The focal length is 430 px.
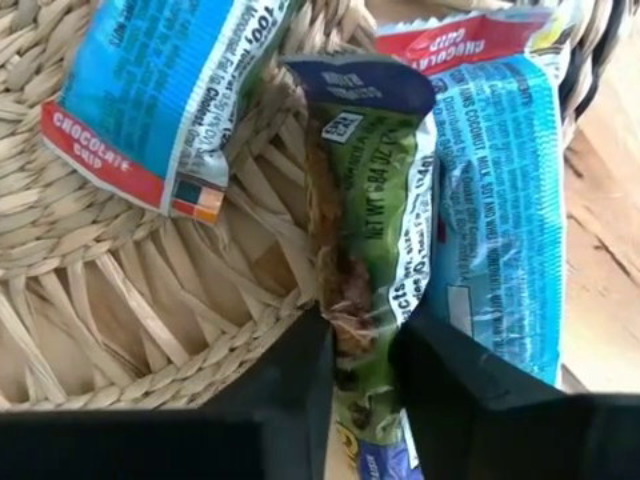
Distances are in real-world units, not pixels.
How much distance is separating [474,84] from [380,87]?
0.023 m

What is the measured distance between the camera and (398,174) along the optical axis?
75 millimetres

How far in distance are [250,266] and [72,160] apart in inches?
1.87

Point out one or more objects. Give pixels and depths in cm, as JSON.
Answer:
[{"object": "green-wrapped bar", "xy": [371, 200], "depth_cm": 7.7}]

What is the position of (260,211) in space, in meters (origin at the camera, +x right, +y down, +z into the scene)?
(-0.015, -0.007, 0.110)

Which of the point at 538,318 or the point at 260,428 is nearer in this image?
the point at 260,428

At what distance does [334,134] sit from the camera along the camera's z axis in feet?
0.250

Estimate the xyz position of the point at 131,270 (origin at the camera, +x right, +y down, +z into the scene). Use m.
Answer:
(-0.048, 0.008, 0.110)

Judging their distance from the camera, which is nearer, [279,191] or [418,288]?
[418,288]

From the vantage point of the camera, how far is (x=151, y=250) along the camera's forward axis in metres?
0.110

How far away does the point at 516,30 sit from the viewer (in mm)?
83

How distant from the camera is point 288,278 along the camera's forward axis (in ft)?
0.378

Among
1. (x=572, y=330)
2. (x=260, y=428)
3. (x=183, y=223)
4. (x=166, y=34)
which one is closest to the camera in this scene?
(x=260, y=428)

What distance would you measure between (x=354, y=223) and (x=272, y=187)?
0.037 meters

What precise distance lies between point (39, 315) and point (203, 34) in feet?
0.277

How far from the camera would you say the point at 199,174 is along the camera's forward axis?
0.091m

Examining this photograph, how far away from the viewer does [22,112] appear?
0.098 metres

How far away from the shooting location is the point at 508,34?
0.084m
